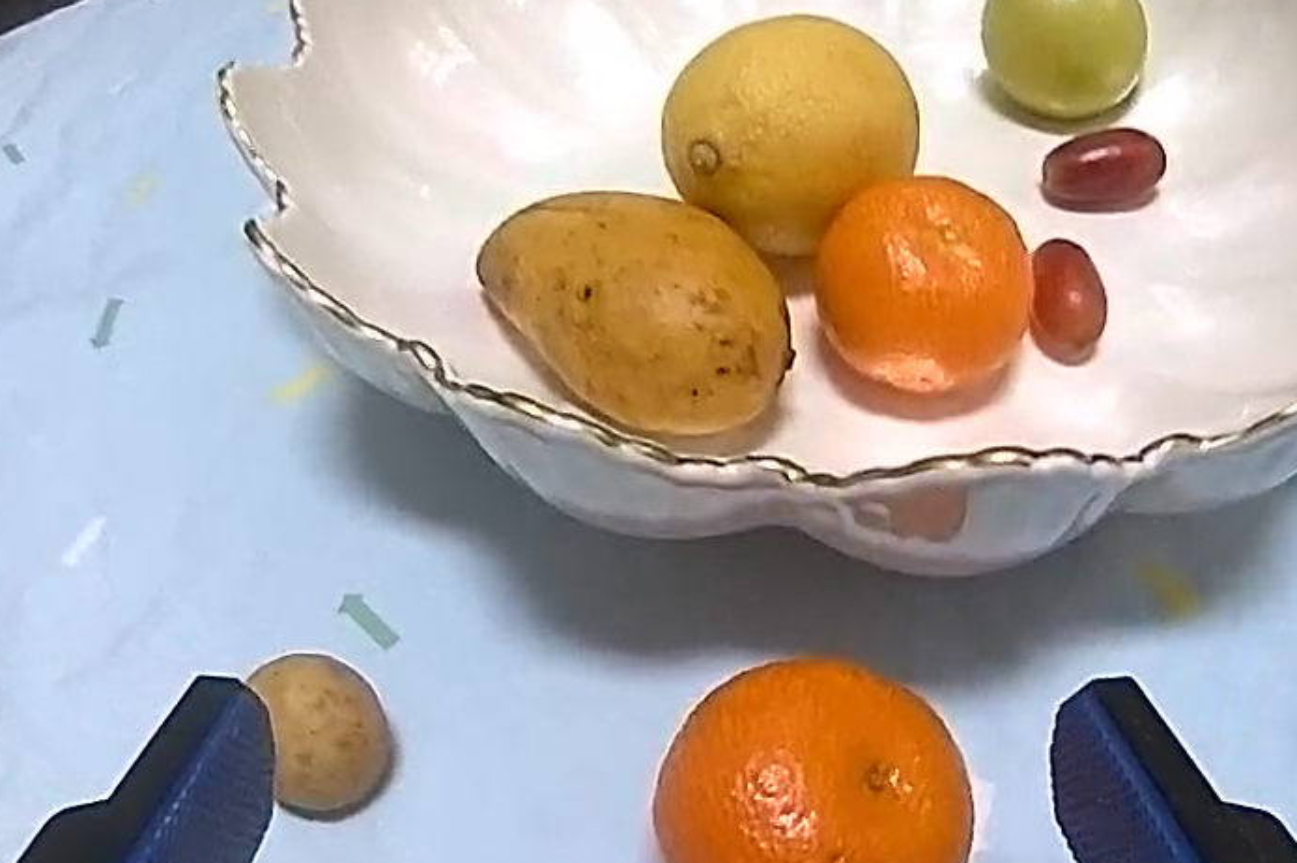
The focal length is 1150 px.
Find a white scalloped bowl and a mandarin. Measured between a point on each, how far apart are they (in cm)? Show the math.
White scalloped bowl: at (378, 12), depth ≈ 27.9 cm
Mandarin: at (924, 286), depth ≈ 21.5 cm
Gap in the image plane ≈ 14.5 cm
Depth gap = 27.9 - 21.5 = 6.4 cm
Total distance = √(gap in the image plane² + depth gap²) = √(14.5² + 6.4²) = 15.8 cm
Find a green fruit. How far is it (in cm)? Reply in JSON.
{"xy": [1064, 30], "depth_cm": 28.3}
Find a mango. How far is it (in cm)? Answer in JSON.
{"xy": [640, 311], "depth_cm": 20.7}
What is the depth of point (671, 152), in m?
0.243
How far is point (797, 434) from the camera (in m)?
0.229
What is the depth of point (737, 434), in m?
0.227
